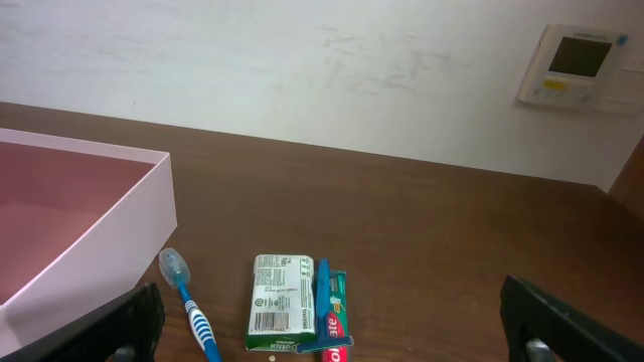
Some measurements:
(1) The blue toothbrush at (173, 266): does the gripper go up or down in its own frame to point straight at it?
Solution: Down
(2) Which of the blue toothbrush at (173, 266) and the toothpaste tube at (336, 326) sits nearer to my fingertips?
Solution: The toothpaste tube
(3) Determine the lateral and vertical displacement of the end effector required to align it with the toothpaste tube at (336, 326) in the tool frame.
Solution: Right: 0.013 m, then down: 0.138 m
